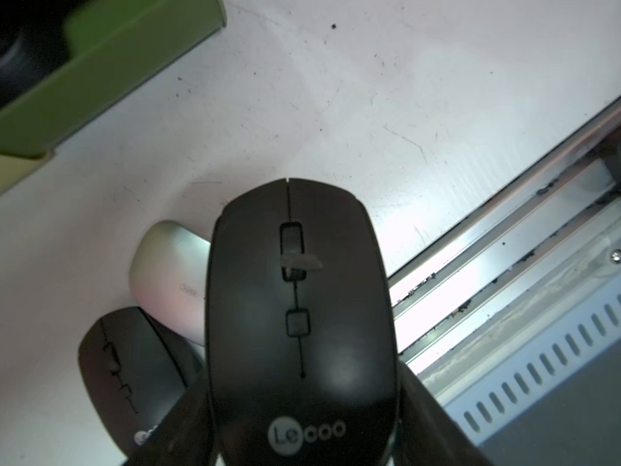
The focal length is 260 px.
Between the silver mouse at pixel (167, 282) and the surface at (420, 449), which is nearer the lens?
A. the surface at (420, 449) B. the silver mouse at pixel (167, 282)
A. the surface at (420, 449)
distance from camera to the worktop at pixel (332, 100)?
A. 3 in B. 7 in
B. 7 in
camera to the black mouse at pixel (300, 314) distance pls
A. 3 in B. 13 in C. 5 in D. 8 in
A. 3 in
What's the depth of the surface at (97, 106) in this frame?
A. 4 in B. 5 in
B. 5 in
